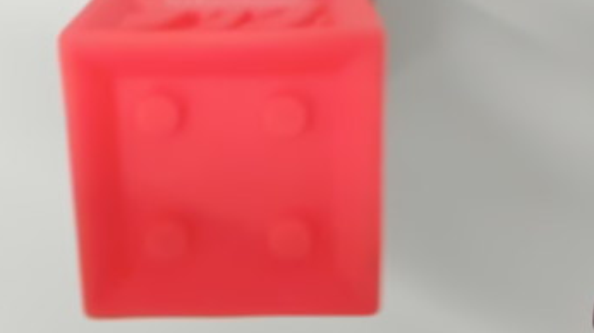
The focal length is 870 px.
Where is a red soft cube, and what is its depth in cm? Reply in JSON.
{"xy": [222, 88], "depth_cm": 14.2}
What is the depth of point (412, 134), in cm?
25.6
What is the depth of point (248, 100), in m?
0.142
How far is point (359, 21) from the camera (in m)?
0.147
